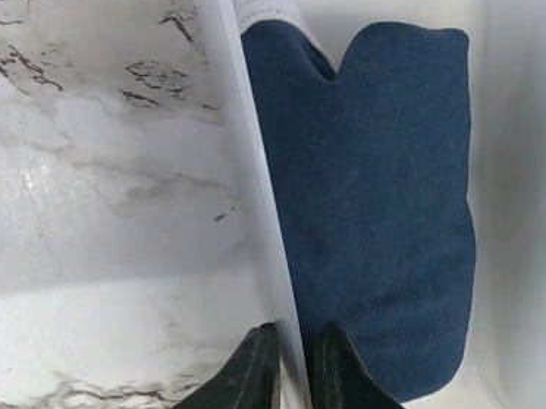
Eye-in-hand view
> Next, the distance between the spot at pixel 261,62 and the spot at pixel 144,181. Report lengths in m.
0.049 m
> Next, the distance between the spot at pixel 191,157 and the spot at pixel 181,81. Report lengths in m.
0.020 m
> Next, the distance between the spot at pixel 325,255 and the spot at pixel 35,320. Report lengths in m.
0.086 m
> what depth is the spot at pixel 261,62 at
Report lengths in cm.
12.9 cm
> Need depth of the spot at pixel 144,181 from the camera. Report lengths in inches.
6.2 in
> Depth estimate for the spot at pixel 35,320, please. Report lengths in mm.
167 mm
